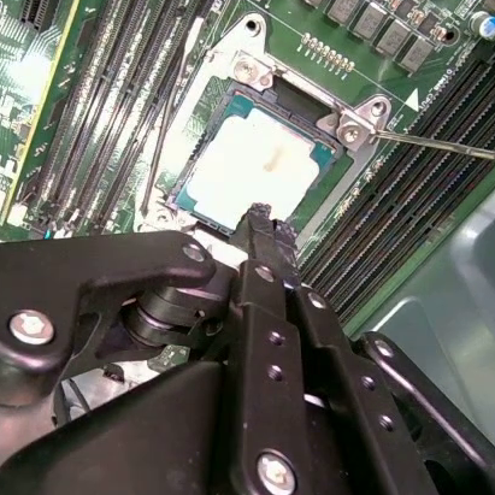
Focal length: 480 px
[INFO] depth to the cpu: 18.9 cm
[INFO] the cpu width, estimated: 4.3 cm
